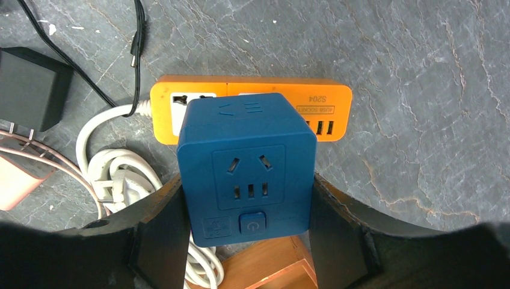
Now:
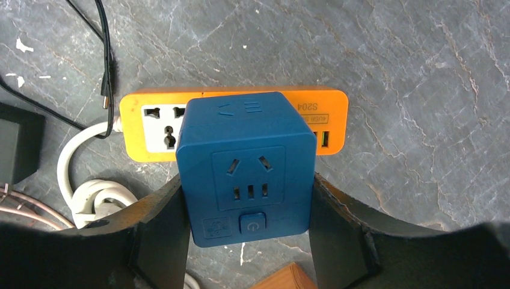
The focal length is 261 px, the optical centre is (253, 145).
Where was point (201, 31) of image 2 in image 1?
[237, 1]
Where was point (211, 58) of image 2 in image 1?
[243, 28]
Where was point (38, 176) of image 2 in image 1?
[59, 127]
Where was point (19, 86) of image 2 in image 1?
[50, 34]
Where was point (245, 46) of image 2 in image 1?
[274, 21]
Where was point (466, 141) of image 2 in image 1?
[448, 129]
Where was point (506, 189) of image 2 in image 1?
[472, 173]
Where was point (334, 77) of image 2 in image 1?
[348, 60]
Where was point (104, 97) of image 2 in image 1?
[133, 57]
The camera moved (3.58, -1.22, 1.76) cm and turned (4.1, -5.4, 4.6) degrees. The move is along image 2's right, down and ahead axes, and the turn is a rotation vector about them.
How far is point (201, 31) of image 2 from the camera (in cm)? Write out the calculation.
In image 1: (237, 1)
Lens distortion: small
With the camera's turn undone = (237, 1) rotated by (-4.1, 5.4, -4.6) degrees = (251, 26)
Shift in x = 251 - 201 = 50 px
Pixels from centre = 251 - 253 = -2 px
Depth = (focal length * move right - pixels from centre * move ahead) / shift = (261 * 3.58 - (-2) * 1.76) / 50 = (934.38 - (-3.52)) / 50 = 937.9 / 50 = 18.8 cm
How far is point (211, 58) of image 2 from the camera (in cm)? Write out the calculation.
In image 1: (243, 28)
Lens distortion: small
With the camera's turn undone = (243, 28) rotated by (-4.1, 5.4, -4.6) degrees = (259, 50)
Shift in x = 259 - 211 = 48 px
Pixels from centre = 259 - 253 = 6 px
Depth = (focal length * move right - pixels from centre * move ahead) / shift = (261 * 3.58 - 6 * 1.76) / 48 = (934.38 - 10.56) / 48 = 923.82 / 48 = 19.2 cm
